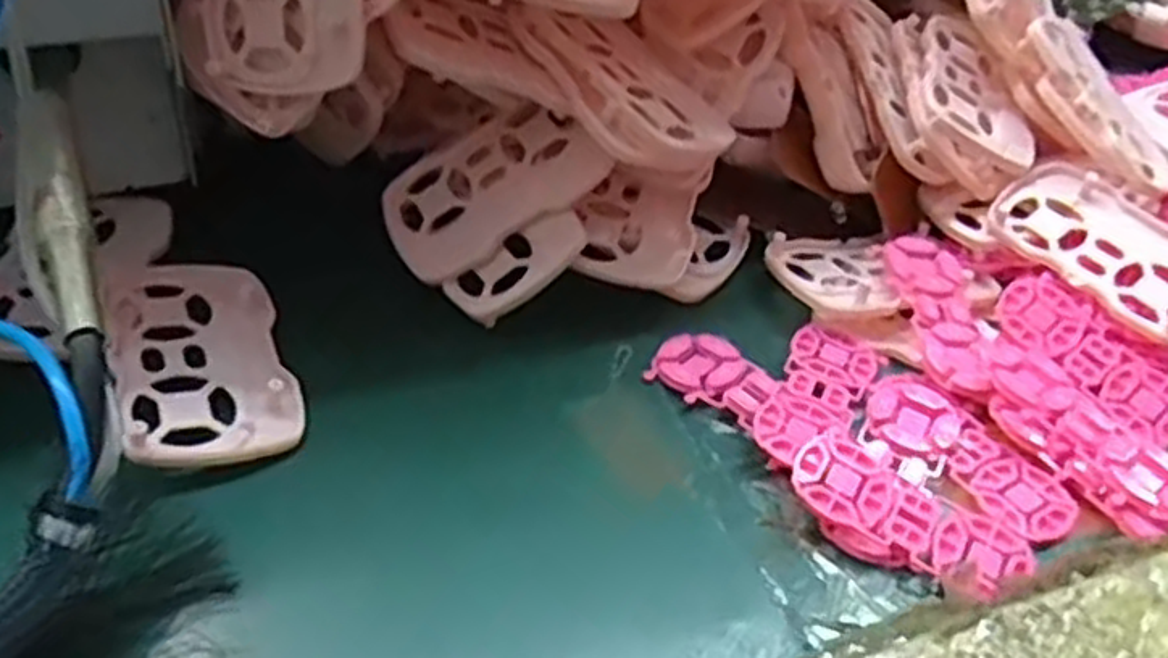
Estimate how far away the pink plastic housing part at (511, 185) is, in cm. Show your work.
Edge pixels: (394, 247), (584, 129)
Actual size ≈ 8.5 cm
Size in pixels = √((584 - 394)² + (247 - 129)²) = 224 px
Focal length ≈ 1000 px
Depth = focal length × actual size / size in pixels = 1000 × 8.5 / 224 = 37.9 cm
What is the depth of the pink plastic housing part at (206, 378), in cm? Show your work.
Edge pixels: (203, 265), (203, 468)
Actual size ≈ 6.6 cm
Size in pixels = 468 - 265 = 203 px
Depth = focal length × actual size / size in pixels = 1000 × 6.6 / 203 = 32.5 cm
